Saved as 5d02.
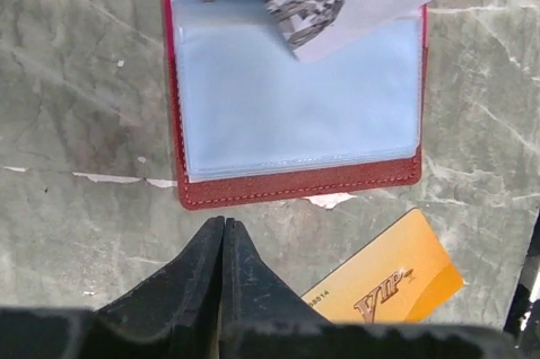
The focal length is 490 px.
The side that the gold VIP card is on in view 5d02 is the right.
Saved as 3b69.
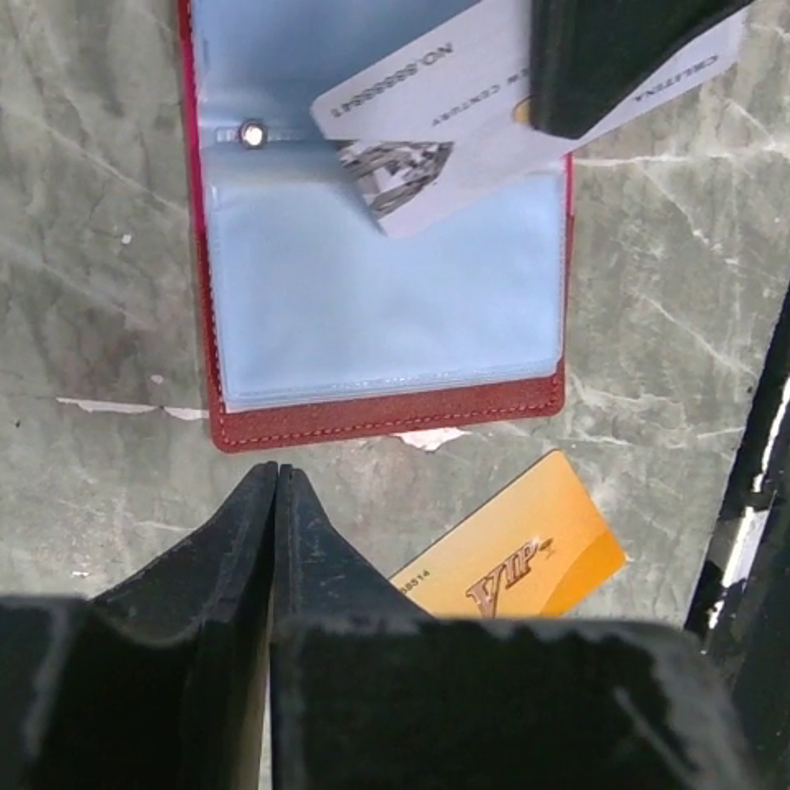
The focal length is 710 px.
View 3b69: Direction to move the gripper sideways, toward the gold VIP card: right.
